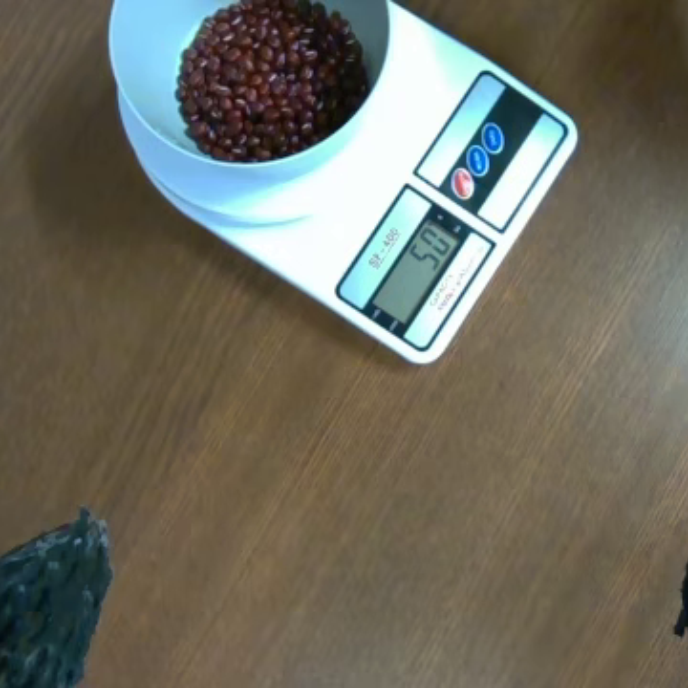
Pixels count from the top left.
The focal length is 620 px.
tcp to the scale at (429, 192) along the approach axis, how far
A rough figure will do.
Answer: 0.25 m.
Compute the distance along the gripper's forward axis from the finger tips to the display at (429, 255). A rough figure will do.
Answer: 0.23 m.
For the next grasp on the display at (429, 255), shift left or shift right?
Answer: Right.
Does the scale at (429, 192) lie left or right of the jaws?
Answer: Right.
